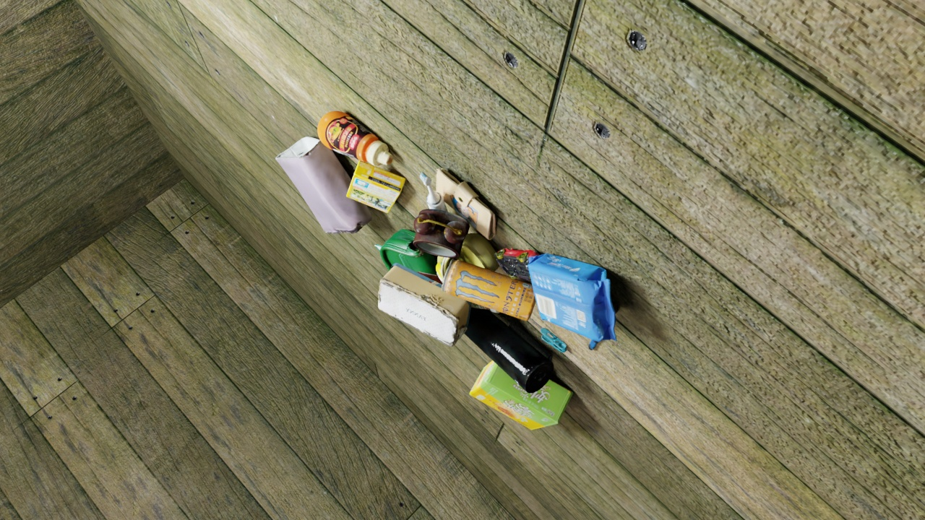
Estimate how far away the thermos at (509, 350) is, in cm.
122.2
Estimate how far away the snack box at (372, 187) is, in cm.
120.5
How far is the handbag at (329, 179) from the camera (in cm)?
136.9
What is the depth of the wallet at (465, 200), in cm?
100.5
